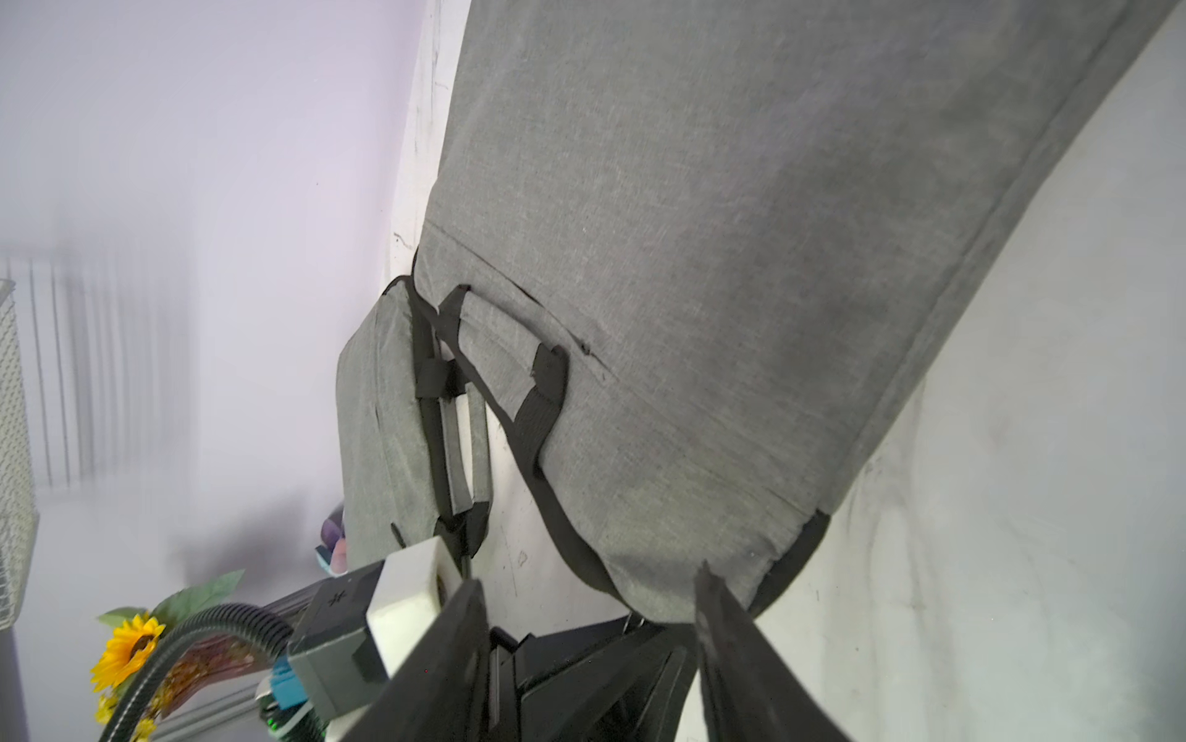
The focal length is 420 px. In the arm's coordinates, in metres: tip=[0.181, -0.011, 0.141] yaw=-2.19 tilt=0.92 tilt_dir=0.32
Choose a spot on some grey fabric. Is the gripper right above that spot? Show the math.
Grey fabric: at (735, 189)
Going straight down, the gripper lands at: (745, 525)
Offset right in the image ~ -0.009 m
Offset up in the image ~ 0.118 m
Image right, in the arm's axes = (cos(yaw), sin(yaw)) = (cos(-2.19), sin(-2.19)) = (-0.580, -0.814)
Image up, in the arm's axes = (-sin(yaw), cos(yaw)) = (0.814, -0.580)
Move = offset right * image right + offset up * image up = -0.009 * (-0.580, -0.814) + 0.118 * (0.814, -0.580) = (0.101, -0.061) m
Goal = tip + move = (0.181, -0.011) + (0.101, -0.061) = (0.282, -0.072) m
Length of the move = sqrt(0.101**2 + (-0.061)**2) = 0.118 m
Lined up (within 0.02 m)? 0.118 >= 0.02, so no
